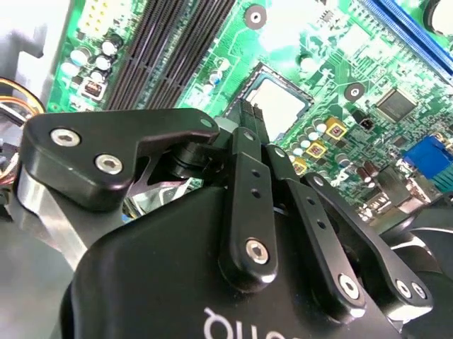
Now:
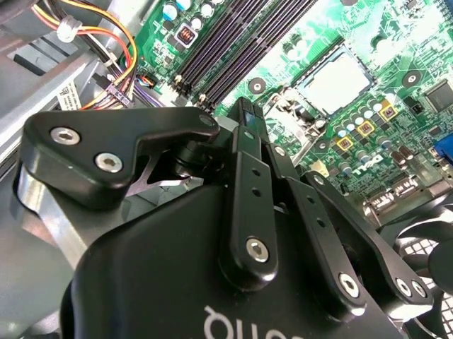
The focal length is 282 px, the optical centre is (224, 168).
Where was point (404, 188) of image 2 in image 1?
[380, 203]
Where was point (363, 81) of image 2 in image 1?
[297, 104]
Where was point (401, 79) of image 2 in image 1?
[343, 94]
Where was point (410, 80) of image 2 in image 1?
[353, 93]
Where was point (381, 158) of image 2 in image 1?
[346, 176]
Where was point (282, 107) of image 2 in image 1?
hidden
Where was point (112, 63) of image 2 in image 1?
hidden
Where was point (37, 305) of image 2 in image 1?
out of view
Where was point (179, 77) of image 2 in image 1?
hidden
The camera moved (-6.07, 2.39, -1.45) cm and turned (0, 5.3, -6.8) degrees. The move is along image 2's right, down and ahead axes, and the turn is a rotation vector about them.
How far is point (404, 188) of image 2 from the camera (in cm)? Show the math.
Match in image 1: (380, 203)
Lens distortion: small
With the camera's turn undone = (380, 203) rotated by (0, -5.3, 6.8) degrees = (343, 217)
Disparity in x = 343 - 404 = -61 px
Pixels from centre = 343 - 224 = 119 px
Depth = (focal length × move right - pixels from centre × move ahead) / disparity = (282 × (-6.07) - 119 × (-1.45)) / (-61) = (-1711.74 - (-172.55)) / (-61) = -1539.19 / (-61) = 25.2 cm
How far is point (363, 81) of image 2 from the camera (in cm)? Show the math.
Match in image 1: (297, 104)
Lens distortion: small
With the camera's turn undone = (297, 104) rotated by (0, -5.3, 6.8) degrees = (277, 113)
Disparity in x = 277 - 363 = -86 px
Pixels from centre = 277 - 224 = 53 px
Depth = (focal length × move right - pixels from centre × move ahead) / disparity = (282 × (-6.07) - 53 × (-1.45)) / (-86) = (-1711.74 - (-76.85)) / (-86) = -1634.89 / (-86) = 19.0 cm
